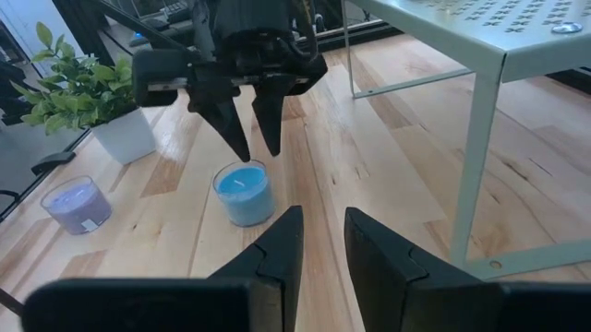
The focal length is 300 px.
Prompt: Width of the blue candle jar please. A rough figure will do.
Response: 5 centimeters

